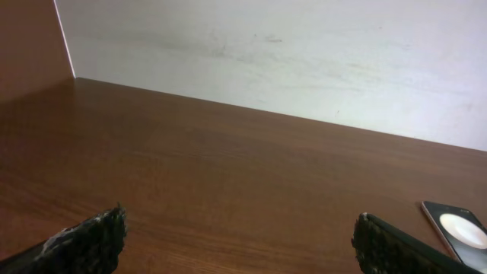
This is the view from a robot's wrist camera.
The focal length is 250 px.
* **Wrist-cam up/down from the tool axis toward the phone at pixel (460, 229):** down
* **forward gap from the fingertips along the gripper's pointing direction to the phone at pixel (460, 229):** 0.180 metres
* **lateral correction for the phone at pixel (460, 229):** right
